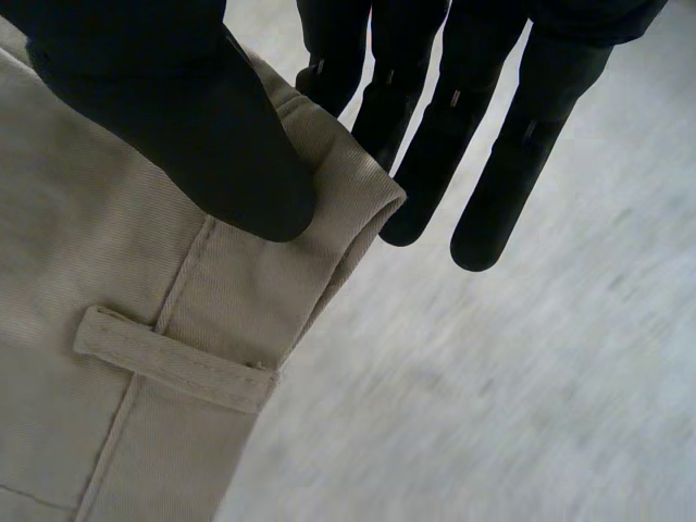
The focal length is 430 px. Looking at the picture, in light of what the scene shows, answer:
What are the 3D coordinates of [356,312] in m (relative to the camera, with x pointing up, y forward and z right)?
(-0.070, 0.544, 0.015)

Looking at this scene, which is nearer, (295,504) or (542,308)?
(295,504)

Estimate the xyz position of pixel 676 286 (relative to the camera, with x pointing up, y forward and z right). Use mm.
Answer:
(-42, 618, 485)

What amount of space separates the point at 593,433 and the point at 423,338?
0.224m

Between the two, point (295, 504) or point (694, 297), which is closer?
point (295, 504)

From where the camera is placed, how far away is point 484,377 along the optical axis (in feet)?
1.705

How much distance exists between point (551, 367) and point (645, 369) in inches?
5.06

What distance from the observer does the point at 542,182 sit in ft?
2.247

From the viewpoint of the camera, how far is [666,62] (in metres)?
0.897

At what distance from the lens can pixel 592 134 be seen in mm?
759

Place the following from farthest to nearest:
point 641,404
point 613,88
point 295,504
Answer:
point 613,88
point 641,404
point 295,504

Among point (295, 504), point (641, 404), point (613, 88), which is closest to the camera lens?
point (295, 504)

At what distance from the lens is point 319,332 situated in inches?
20.74

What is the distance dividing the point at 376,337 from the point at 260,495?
214 millimetres

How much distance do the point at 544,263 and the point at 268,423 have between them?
433 mm

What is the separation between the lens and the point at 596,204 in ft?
2.219

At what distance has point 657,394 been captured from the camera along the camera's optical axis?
53.3 centimetres

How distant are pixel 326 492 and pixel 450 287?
0.956 feet

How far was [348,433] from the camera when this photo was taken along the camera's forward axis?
473 millimetres

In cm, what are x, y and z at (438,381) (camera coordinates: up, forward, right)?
(-14.8, 51.2, 11.3)

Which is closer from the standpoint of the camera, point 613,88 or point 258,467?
point 258,467

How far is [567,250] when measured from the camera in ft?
2.055

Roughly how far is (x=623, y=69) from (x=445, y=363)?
0.764 meters
